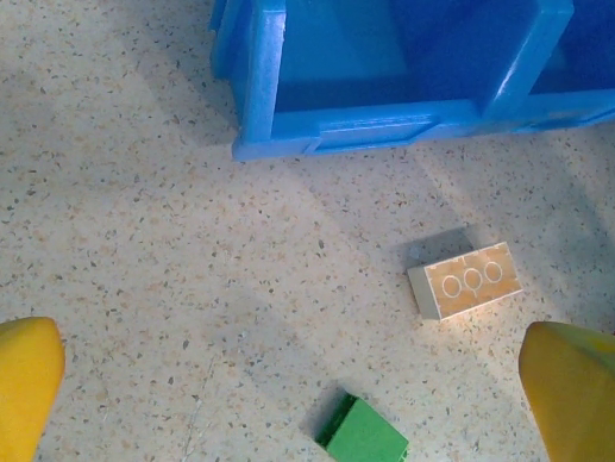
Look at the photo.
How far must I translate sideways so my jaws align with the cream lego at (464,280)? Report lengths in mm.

Something like 105 mm right.

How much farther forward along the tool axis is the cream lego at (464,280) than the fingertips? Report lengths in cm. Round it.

15 cm from the fingertips.

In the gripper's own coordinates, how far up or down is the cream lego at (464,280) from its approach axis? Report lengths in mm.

Go 109 mm down.

